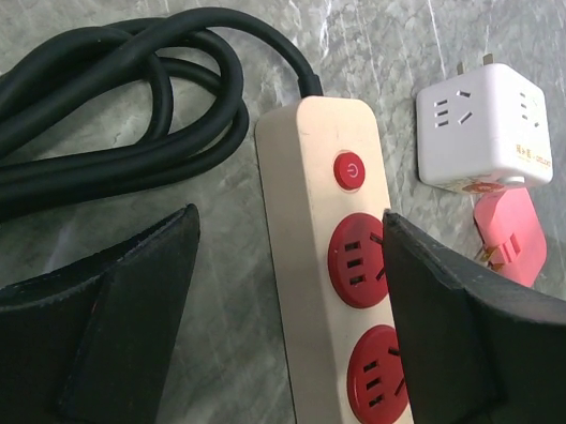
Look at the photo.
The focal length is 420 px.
Operator: Which side of the frame, left or right, would you cut away to lose the white cube at 481,119 while keeping the power strip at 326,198?
Robot: right
Operator: Compared with the left side of the image, does the right side show more or less of the white cube at 481,119?
Robot: more
Operator: Scanning the photo from top to bottom, which of the power strip or the white cube at 481,119 would you reach first?
Robot: the white cube
